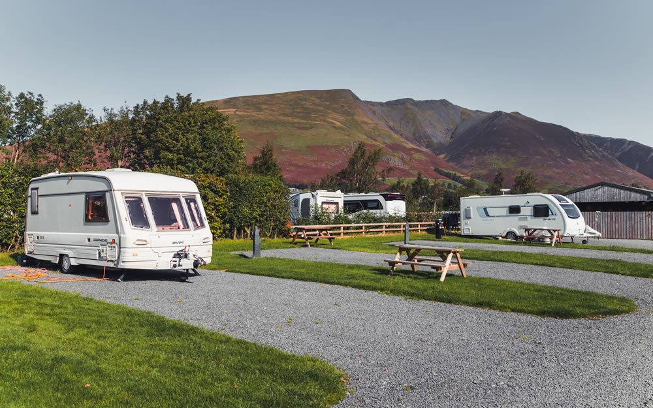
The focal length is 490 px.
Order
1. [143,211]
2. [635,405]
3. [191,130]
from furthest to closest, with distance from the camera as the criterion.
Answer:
[191,130] → [143,211] → [635,405]

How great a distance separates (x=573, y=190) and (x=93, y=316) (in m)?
34.5

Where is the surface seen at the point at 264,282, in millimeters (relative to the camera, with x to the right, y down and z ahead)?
(-1294, 1657, 10375)

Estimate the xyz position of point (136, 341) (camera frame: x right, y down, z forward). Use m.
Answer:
(-2.18, 1.57, 5.68)

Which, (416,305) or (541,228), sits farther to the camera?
(541,228)

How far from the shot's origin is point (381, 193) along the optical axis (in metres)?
30.2

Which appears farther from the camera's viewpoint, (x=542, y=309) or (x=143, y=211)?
(x=143, y=211)

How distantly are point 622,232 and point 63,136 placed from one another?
52.7 m

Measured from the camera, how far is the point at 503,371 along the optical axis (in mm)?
4859

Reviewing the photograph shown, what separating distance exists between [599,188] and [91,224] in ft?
106

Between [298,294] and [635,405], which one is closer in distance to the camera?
[635,405]

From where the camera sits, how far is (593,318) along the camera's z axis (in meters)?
7.21

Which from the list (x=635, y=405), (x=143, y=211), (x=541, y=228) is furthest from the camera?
(x=541, y=228)

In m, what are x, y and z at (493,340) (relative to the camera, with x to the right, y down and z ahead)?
(2.04, 1.67, 6.06)

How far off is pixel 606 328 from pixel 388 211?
23.2 metres

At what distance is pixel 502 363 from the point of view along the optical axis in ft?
16.8

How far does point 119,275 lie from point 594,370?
32.7 ft

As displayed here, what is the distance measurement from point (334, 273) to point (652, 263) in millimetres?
9797

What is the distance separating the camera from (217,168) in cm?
4631

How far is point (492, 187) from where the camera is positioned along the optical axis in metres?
67.7

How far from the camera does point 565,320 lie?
7.10 m

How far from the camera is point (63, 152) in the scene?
5366 cm

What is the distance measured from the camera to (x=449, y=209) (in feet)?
165
